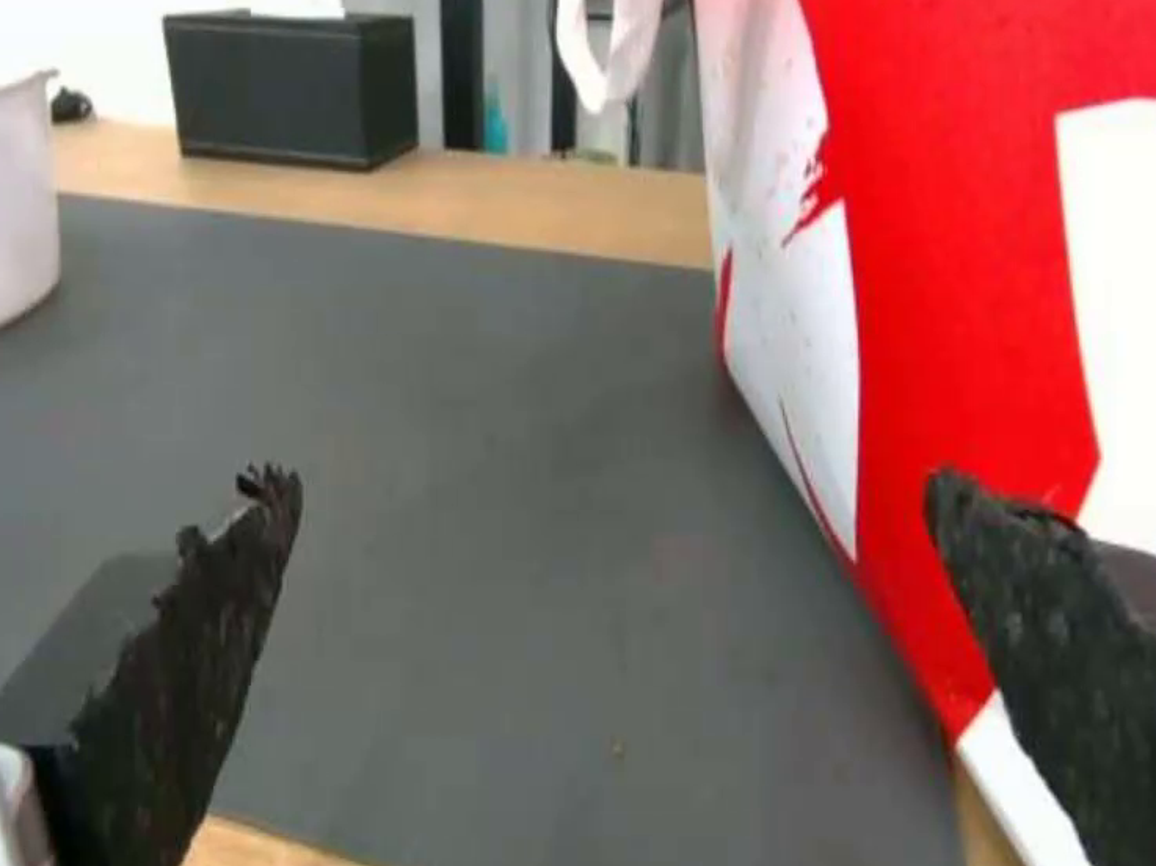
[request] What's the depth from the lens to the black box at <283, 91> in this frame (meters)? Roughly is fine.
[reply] about 0.70 meters
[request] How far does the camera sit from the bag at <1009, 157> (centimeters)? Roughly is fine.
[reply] about 14 centimeters
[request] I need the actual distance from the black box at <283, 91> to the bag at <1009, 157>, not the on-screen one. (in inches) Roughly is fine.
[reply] about 27 inches
